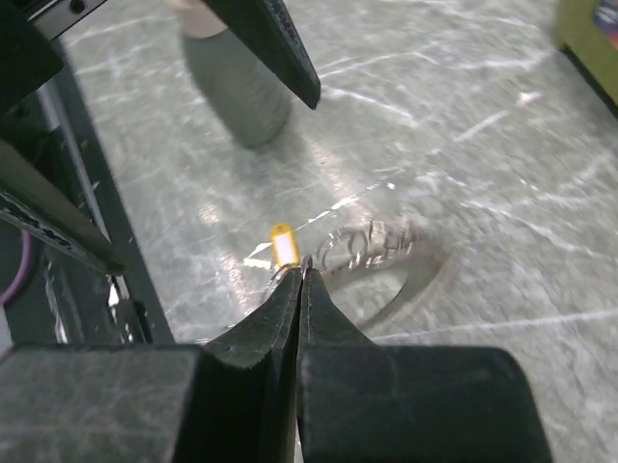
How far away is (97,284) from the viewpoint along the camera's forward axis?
389 millimetres

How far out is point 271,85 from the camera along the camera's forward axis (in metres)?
0.348

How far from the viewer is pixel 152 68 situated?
458 millimetres

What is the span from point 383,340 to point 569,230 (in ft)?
0.626

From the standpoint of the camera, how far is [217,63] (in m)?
0.291

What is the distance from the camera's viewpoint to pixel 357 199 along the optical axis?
371 millimetres

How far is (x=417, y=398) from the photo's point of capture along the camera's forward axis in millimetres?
31

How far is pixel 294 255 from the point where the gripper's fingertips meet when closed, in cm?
21.6

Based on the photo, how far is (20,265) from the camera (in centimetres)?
39.5

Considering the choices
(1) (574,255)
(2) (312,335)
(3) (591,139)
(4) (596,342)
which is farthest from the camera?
(3) (591,139)

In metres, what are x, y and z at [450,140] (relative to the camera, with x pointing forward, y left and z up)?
(0.373, -0.132, 0.088)

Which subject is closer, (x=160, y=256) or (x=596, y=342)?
(x=596, y=342)

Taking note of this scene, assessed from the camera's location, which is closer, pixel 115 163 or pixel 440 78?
pixel 440 78

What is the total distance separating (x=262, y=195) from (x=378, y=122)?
14.0 centimetres

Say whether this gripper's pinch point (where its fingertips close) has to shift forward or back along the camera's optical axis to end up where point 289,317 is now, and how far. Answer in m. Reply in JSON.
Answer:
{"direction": "back", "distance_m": 0.055}

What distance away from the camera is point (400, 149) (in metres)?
0.378

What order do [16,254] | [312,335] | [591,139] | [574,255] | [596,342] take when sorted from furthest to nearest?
[16,254]
[591,139]
[574,255]
[596,342]
[312,335]

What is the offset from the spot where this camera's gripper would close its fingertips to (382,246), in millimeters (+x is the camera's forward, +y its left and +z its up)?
(206, -68, 3)

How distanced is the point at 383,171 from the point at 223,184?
0.166 meters

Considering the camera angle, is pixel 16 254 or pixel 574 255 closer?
pixel 574 255

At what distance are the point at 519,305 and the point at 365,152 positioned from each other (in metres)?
0.198

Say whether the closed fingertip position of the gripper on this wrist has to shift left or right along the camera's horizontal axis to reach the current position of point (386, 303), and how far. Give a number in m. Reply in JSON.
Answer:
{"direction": "right", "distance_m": 0.069}

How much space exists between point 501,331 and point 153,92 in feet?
1.474

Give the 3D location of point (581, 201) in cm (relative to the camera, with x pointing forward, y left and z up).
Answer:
(33.8, -23.9, 2.6)

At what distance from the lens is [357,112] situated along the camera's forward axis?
397mm

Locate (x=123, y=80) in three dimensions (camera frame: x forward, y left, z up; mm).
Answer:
(460, 236, 182)

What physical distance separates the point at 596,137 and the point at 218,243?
0.375m
